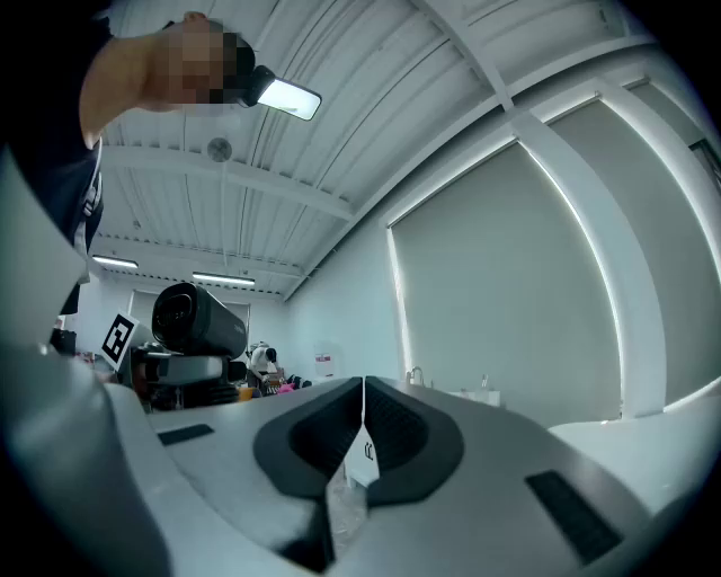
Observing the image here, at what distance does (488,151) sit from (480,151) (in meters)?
0.081

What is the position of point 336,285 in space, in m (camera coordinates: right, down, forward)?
(-0.393, -0.062, 2.578)

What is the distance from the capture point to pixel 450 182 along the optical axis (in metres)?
1.392

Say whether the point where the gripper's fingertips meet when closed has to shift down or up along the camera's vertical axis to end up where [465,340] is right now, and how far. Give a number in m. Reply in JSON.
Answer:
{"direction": "down", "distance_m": 0.340}

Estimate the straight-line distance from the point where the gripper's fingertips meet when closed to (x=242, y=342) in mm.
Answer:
194

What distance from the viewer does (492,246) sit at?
1.091m

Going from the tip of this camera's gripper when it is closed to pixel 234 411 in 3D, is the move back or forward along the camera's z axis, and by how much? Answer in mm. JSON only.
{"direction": "back", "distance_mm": 50}

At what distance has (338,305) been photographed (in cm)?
244.9

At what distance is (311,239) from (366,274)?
128.8 centimetres

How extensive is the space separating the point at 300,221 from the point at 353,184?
0.946m

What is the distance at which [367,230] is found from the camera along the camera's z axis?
2110 mm

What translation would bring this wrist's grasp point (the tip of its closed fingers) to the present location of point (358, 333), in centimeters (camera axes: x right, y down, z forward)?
(-3.1, 46.4, 188.9)

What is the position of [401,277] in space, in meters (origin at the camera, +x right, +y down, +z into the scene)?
(0.422, -0.128, 1.785)

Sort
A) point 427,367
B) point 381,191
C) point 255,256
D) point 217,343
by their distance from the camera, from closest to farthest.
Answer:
point 217,343 < point 427,367 < point 381,191 < point 255,256

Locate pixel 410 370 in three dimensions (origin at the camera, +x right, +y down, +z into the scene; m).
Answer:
(0.459, 0.761, 1.492)

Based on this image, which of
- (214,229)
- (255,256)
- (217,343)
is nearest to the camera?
(217,343)

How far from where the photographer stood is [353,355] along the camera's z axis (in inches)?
79.58

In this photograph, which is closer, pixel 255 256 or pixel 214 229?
pixel 214 229

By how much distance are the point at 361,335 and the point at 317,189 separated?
5.866ft

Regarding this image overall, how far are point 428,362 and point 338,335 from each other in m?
1.341

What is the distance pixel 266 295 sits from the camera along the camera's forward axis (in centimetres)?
455.5

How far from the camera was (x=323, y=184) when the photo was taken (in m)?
1.764

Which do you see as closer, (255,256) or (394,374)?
(394,374)

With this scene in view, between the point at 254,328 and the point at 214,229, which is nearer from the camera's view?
the point at 214,229

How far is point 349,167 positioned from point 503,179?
1.469 metres

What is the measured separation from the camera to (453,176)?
4.431ft

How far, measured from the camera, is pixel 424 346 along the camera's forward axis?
1441 millimetres
